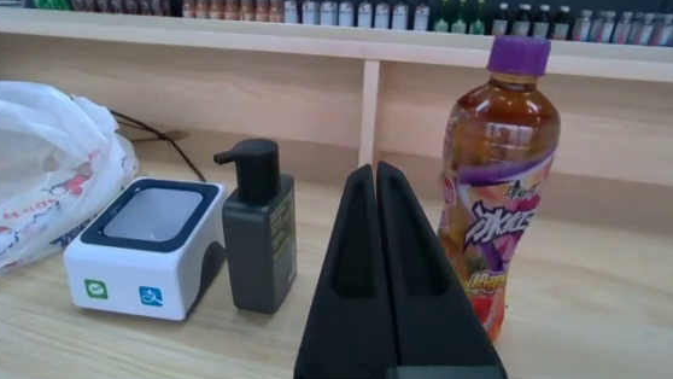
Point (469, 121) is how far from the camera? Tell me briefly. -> It's roughly 20.4 centimeters from the lens.
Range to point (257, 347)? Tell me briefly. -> 29.6 centimeters from the camera.
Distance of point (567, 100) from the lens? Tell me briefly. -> Looks like 49.4 centimeters.
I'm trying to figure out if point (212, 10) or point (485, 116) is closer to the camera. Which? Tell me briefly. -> Point (485, 116) is nearer.
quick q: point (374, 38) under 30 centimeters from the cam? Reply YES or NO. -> NO.
